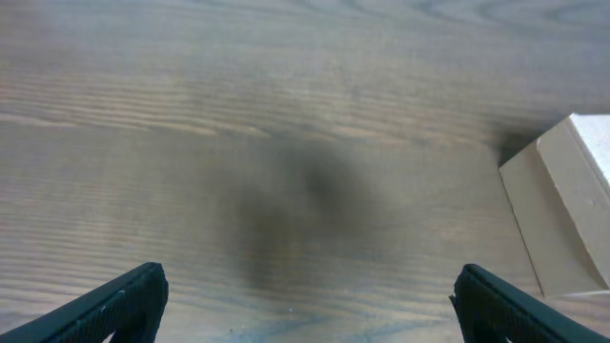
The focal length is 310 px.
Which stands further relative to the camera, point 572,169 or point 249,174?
point 249,174

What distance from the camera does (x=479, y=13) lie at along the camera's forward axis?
0.46m

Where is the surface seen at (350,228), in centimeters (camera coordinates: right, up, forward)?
(4.2, -5.6, 30.6)

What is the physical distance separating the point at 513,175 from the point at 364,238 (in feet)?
0.55

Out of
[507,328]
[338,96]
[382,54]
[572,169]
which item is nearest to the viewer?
[507,328]

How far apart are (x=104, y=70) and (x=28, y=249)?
226 mm

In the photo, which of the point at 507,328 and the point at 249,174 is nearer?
the point at 507,328

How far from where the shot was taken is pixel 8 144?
0.33 meters

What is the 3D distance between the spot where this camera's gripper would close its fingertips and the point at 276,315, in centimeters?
19.7

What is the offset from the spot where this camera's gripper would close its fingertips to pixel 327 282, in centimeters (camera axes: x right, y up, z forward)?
(1.9, -6.7, 18.7)

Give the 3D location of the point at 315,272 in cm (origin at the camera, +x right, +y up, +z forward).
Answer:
(0.7, -9.3, 28.5)

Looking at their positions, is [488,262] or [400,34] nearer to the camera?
[488,262]

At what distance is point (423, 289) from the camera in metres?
0.28

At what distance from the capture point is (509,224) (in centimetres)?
31.4

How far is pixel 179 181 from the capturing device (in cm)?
32.2

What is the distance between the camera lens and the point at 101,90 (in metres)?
0.37

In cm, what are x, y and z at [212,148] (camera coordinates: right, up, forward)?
(-10.6, 2.6, 34.1)

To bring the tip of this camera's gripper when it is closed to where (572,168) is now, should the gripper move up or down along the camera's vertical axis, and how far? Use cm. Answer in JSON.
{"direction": "up", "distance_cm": 3.7}

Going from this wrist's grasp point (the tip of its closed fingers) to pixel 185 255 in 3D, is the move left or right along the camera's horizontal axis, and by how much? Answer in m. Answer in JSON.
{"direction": "left", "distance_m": 0.113}

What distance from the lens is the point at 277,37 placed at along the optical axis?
424 mm

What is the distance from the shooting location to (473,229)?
31.0 centimetres

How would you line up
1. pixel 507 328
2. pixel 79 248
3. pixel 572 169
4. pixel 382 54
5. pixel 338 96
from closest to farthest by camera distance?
pixel 507 328
pixel 572 169
pixel 79 248
pixel 338 96
pixel 382 54

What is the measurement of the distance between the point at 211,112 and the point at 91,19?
25.0cm

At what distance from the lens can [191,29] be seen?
42.8cm

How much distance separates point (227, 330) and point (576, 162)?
31.4 cm

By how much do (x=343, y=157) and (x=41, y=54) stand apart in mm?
412

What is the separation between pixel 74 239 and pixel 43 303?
2.21 inches
